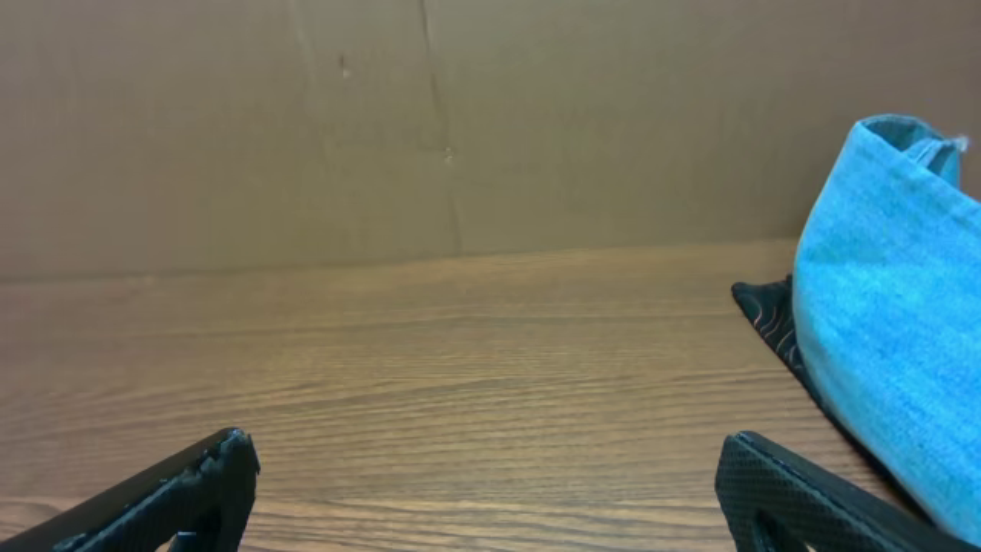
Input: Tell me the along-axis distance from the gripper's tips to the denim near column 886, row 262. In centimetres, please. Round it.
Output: ~24 centimetres.
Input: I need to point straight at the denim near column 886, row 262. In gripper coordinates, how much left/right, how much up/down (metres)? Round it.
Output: Right: 0.28 metres, down: 0.06 metres.
